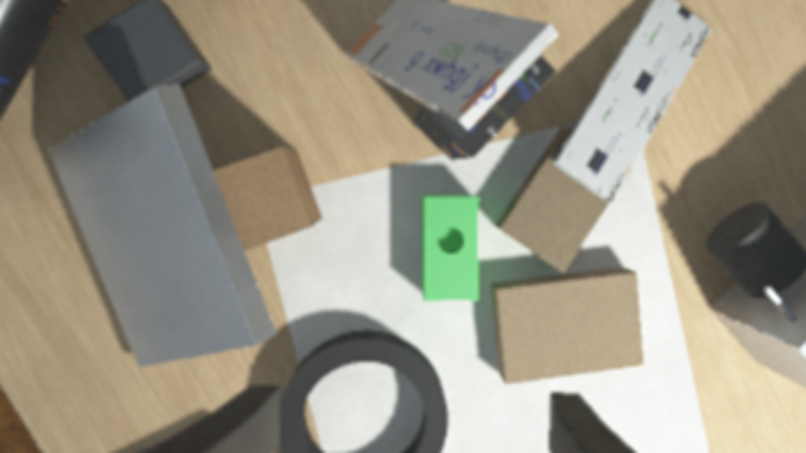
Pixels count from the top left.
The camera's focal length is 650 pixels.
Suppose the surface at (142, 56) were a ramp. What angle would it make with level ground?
0 degrees
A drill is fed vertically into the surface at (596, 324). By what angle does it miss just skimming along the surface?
90 degrees
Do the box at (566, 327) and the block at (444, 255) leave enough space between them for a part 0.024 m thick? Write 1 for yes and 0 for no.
0
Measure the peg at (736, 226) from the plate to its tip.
0.042 m
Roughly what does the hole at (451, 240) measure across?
0.017 m
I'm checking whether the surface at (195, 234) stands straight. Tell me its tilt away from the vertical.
53 degrees
